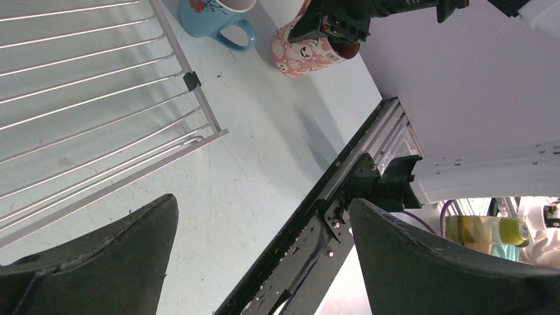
If the gripper were directly over the speckled pink mug located at (310, 55) but should be over the blue mug located at (205, 15), which way should it shift to correct the error, left or right?
[A] left [B] right
=> [A]
If the image were spun half a turn in its own plane, would the speckled pink mug located at (310, 55) lie to the right or left of the blue mug located at (205, 15)?
[A] left [B] right
=> [A]
Does a rightward nudge carry the dish rack located at (90, 111) toward the centre or away from the centre of the image?
[A] away from the centre [B] toward the centre
=> [B]
